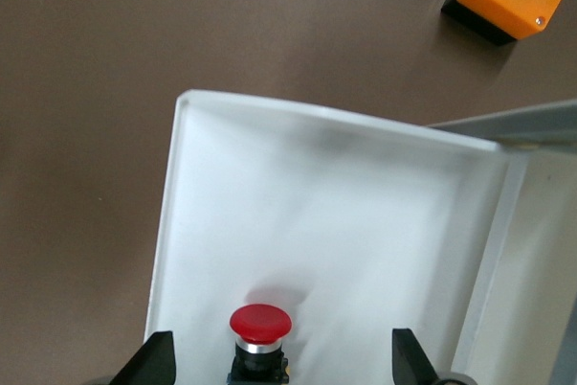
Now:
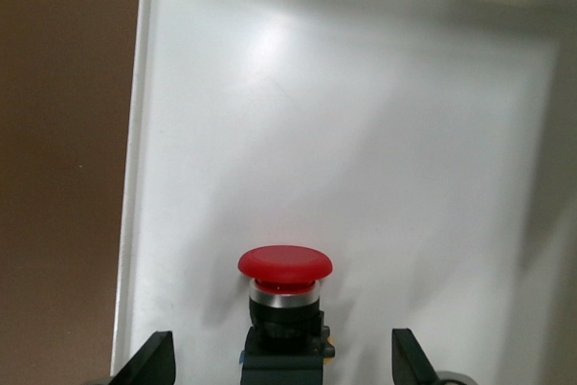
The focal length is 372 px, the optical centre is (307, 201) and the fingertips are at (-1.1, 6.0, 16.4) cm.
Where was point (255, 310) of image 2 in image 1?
[239, 352]
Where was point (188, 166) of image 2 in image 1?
[198, 248]
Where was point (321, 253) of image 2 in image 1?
[284, 312]
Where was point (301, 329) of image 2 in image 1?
[268, 366]
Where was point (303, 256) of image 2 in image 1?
[273, 319]
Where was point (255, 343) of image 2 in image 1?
[237, 372]
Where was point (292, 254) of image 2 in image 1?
[266, 317]
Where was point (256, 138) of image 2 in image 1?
[247, 232]
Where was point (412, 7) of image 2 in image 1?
[360, 149]
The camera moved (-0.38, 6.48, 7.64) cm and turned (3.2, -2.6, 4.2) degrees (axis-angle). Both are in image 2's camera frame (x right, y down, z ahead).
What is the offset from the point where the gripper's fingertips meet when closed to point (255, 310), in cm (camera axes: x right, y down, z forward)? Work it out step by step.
In image 1: (239, 352)
Lens distortion: small
Corrected for the turn = (239, 352) rotated by (-3.2, 2.6, -4.2) degrees = (267, 380)
Disparity in y = 380 - 310 = 70 px
Pixels from centre = 380 - 201 = 179 px
Depth = (focal length * move down - pixels from centre * move ahead) / disparity = (372 * 6.48 - 179 * 7.64) / 70 = (2410.56 - 1367.56) / 70 = 1043 / 70 = 14.9 cm
Right of the camera = (x - centre x) * depth / focal length = (255 - 307) * 14.9 / 372 = -2.1 cm
Down from the camera = (y - centre y) * depth / focal length = (310 - 201) * 14.9 / 372 = 4.4 cm
Offset = (right, down, depth) - fingertips = (-2.1, 4.4, 14.9) - (-1.1, 6.0, 16.4) = (-1.0, -1.6, -1.5) cm
Is that point where the fingertips would close? maybe
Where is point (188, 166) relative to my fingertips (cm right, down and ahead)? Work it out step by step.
In image 1: (198, 248)
Lens distortion: small
Corrected for the turn = (198, 248) rotated by (-3.2, 2.6, -4.2) degrees = (220, 276)
Disparity in y = 276 - 166 = 110 px
Pixels from centre = 276 - 201 = 75 px
Depth = (focal length * move down - pixels from centre * move ahead) / disparity = (372 * 6.48 - 75 * 7.64) / 110 = (2410.56 - 573) / 110 = 1837.56 / 110 = 16.7 cm
Right of the camera = (x - centre x) * depth / focal length = (188 - 307) * 16.7 / 372 = -5.3 cm
Down from the camera = (y - centre y) * depth / focal length = (166 - 201) * 16.7 / 372 = -1.6 cm
Offset = (right, down, depth) - fingertips = (-5.3, -1.6, 16.7) - (-1.1, 6.0, 16.4) = (-4.2, -7.6, 0.3) cm
Is that point where the fingertips would close? no
